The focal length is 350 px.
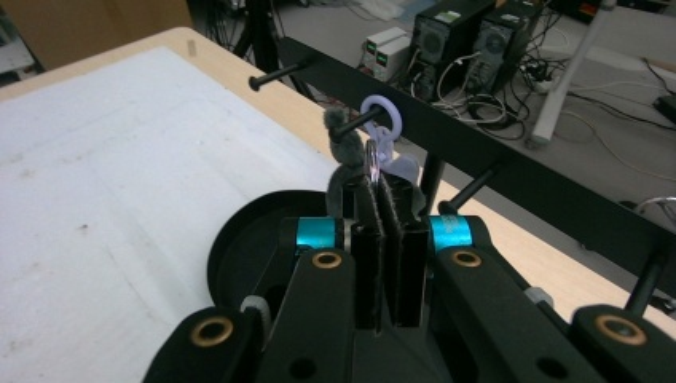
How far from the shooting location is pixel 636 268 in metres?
0.13

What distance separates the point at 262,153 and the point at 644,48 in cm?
161.6

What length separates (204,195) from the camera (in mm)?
383

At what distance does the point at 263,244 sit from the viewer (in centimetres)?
34.0

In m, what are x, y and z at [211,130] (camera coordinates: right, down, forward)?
(-0.167, -0.080, 0.456)

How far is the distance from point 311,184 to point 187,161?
155 millimetres

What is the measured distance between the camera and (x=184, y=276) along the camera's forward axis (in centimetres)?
31.8

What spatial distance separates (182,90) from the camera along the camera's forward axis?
514 mm

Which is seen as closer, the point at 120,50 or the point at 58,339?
the point at 58,339

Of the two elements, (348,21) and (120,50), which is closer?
(120,50)

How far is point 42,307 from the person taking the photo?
298 mm

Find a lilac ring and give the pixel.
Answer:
(383,112)

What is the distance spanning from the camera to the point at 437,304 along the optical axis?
74 mm

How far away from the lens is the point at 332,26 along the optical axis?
2108 mm

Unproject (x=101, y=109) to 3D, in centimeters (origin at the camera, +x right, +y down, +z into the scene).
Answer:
(-33.2, -11.4, 48.2)

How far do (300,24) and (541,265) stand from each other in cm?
213.3

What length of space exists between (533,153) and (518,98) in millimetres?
374

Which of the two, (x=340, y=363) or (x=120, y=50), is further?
(x=120, y=50)
